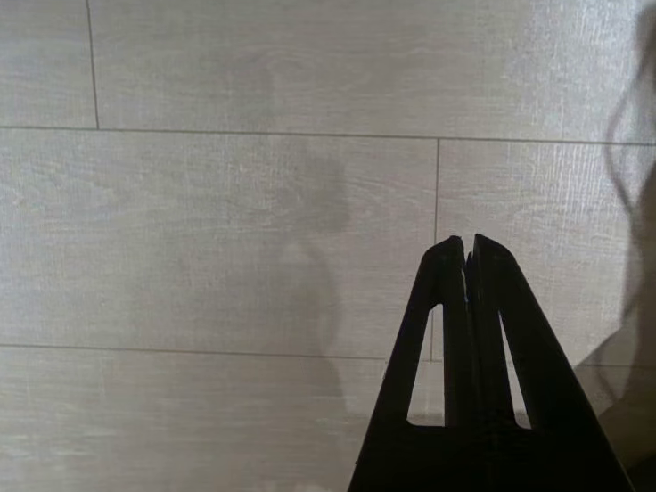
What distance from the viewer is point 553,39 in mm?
444

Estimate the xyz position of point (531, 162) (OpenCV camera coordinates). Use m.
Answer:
(0.169, -0.069, 0.465)

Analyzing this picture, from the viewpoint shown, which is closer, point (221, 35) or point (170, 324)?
point (221, 35)

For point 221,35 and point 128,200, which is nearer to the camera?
point 221,35

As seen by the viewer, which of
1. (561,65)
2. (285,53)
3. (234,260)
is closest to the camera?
(561,65)

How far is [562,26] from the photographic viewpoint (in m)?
0.441

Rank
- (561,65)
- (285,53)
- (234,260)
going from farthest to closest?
1. (234,260)
2. (285,53)
3. (561,65)

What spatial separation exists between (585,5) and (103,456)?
1.936 ft

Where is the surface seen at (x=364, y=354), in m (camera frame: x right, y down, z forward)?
(0.035, 0.097, 0.521)

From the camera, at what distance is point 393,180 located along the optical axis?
0.488m

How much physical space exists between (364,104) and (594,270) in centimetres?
23.8

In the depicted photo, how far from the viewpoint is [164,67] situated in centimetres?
50.5

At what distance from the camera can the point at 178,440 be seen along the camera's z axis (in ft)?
1.874

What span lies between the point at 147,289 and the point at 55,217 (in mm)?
98

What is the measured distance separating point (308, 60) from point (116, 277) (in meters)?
0.256

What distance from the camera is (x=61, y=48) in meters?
0.517

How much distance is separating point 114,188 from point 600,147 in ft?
1.347

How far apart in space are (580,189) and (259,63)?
0.923ft

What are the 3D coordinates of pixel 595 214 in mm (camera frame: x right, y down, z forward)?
(225, -28, 462)

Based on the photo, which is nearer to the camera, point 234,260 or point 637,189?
point 637,189

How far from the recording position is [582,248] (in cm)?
46.9

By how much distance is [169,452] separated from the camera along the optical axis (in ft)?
1.887

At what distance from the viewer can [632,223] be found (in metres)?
0.458
